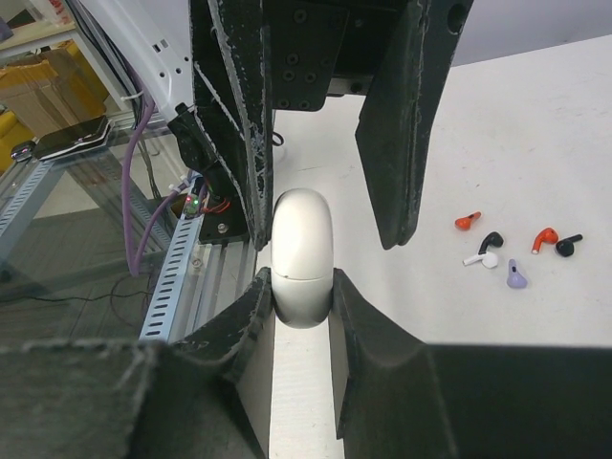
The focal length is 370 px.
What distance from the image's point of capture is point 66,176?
2.458 feet

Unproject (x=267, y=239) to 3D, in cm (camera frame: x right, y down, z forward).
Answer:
(-1.3, 0.2, 12.4)

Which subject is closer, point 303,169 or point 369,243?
point 369,243

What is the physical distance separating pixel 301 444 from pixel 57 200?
70.1 cm

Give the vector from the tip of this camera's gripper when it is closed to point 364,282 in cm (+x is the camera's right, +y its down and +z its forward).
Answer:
(6.2, 3.6, 24.4)

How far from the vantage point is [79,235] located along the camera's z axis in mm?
765

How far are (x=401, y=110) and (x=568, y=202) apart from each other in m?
0.366

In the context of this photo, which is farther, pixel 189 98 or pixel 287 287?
pixel 189 98

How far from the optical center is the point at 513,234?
38.8 cm

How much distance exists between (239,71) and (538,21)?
0.761 metres

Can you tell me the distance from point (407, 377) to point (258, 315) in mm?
59

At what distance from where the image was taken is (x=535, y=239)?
0.376m

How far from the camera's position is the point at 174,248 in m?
0.505

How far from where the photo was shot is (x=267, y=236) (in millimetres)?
124

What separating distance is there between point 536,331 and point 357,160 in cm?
30.6

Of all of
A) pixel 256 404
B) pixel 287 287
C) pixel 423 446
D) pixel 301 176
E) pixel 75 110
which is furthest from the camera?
pixel 75 110

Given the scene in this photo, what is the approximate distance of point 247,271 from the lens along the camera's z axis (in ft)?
1.468

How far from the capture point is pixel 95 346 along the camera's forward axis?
0.034 meters

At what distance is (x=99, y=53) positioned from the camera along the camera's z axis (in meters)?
0.679

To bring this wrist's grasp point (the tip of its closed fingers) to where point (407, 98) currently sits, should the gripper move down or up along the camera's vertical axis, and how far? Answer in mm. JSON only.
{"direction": "up", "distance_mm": 64}

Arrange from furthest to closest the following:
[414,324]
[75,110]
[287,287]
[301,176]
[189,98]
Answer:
1. [75,110]
2. [301,176]
3. [189,98]
4. [414,324]
5. [287,287]

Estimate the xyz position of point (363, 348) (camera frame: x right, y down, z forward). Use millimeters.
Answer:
(11, 23, 73)

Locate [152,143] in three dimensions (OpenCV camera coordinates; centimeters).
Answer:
(-31.8, -18.1, 75.9)

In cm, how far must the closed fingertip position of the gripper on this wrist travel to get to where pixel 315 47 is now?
9.4

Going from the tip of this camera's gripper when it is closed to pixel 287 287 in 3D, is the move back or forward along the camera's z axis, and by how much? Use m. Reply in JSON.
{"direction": "back", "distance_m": 0.035}

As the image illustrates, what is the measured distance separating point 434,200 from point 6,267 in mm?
732

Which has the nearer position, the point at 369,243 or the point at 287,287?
the point at 287,287
